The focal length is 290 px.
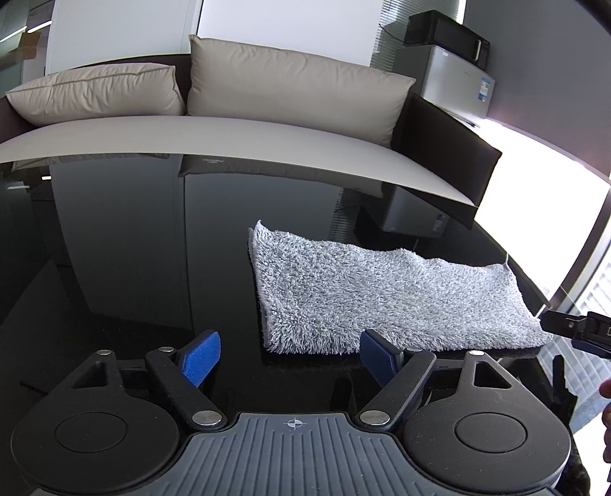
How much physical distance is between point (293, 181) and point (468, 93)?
1488mm

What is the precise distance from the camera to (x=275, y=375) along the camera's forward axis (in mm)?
164

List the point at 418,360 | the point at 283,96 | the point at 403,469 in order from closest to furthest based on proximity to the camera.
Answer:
the point at 403,469 < the point at 418,360 < the point at 283,96

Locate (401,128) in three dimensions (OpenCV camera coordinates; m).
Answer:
(0.503, -0.676, 1.166)

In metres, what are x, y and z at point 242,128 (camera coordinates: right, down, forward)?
(-0.168, -0.473, 0.848)

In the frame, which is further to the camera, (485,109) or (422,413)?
(485,109)

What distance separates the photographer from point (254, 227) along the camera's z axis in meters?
0.287

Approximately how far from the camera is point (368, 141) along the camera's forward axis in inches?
45.75

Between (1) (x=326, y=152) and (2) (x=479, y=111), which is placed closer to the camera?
(1) (x=326, y=152)

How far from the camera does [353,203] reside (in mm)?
377

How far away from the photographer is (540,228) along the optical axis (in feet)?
3.441

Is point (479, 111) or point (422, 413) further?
point (479, 111)

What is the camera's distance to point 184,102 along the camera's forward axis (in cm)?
104.9

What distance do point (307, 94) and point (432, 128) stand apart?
53.7 centimetres

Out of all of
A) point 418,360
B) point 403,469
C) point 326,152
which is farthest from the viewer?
point 326,152

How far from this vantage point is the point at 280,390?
0.511ft

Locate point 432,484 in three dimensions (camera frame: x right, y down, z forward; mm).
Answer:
(27, 41, 40)

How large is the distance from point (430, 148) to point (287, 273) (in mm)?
1088

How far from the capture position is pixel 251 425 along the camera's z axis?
2.38 inches

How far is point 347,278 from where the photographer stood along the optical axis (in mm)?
238

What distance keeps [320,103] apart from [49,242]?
1.124m

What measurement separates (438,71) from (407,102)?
1.066 feet
